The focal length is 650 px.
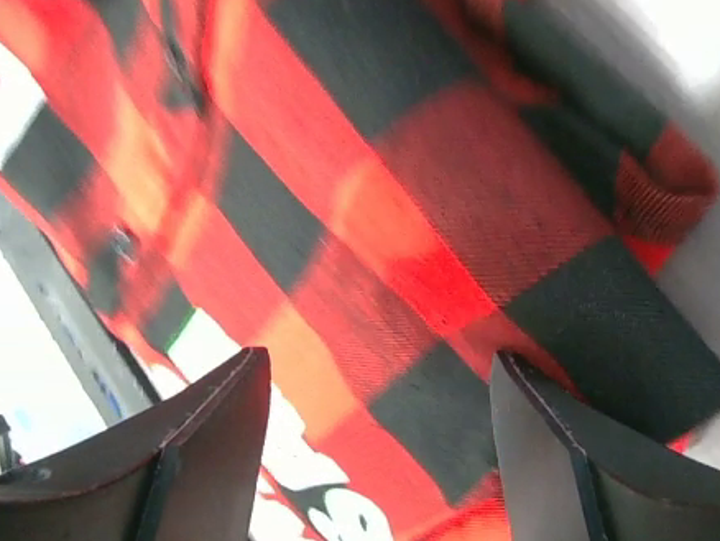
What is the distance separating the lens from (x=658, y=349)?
12.2cm

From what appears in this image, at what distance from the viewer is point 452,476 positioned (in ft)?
0.505

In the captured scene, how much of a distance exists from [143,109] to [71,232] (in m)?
0.078

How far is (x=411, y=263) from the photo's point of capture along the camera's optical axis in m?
0.140

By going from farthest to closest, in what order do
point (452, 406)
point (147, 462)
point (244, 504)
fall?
point (452, 406), point (244, 504), point (147, 462)

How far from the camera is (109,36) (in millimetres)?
206

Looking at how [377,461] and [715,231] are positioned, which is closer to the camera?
[715,231]

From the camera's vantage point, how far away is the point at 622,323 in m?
0.124

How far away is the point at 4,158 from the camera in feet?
0.851

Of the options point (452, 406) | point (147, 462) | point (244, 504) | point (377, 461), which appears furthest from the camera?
point (377, 461)

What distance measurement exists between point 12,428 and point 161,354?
74.9 centimetres

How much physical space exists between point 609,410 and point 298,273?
0.084 m

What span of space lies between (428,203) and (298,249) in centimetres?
4.7

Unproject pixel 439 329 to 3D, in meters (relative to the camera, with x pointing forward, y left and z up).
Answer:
(0.141, -0.018, -0.013)

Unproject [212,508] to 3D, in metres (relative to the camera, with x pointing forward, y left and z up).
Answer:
(0.105, 0.024, -0.039)

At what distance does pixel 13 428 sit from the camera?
0.852 meters

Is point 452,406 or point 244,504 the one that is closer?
point 244,504

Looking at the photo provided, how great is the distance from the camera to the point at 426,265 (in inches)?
5.41

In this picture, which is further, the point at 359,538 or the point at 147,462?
the point at 359,538

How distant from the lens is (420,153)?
0.132 meters

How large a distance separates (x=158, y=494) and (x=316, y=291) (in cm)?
9.0

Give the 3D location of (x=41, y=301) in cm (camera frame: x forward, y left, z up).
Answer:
(53.0, 25.7, -2.6)

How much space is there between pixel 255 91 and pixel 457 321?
0.070 metres
